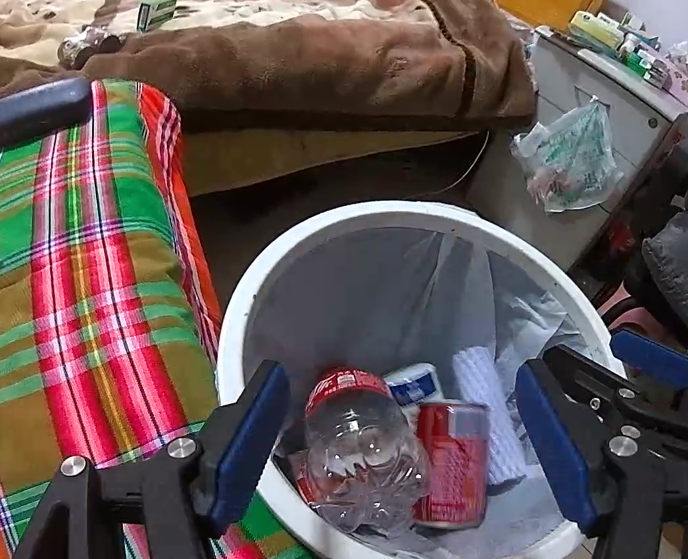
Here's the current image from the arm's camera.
Tell me which of the red can at 452,463 and the green box at 155,10 sits nearer to the lens. Tell me briefly. -> The red can, by the look of it.
how far is it point 116,419 to the red can at 452,463
In centimeters, please. Tell me briefly. -> Best guess: 19.2 centimetres.
Give me the range from the camera to point 425,248. In centimeters, please. Tell me briefly. -> Point 425,248 sits about 28.3 centimetres away.
Estimate the real-world distance between the plaid blanket at 81,297 and the green box at 155,10. In centimeters, please. Tell me briefly. -> Roughly 68.6 centimetres.
How far does the camera sit from the brown blanket at 312,41? In centimeters, please. Tell me briefly. -> 59.0 centimetres from the camera.
Let me know the depth of the white trash bin at 253,285. In centimeters, please. Tell me briefly. -> 20.6 centimetres from the camera.
Which is the far one, the plaid blanket at 81,297 or point 435,310? Tell me briefly. -> My answer is point 435,310.
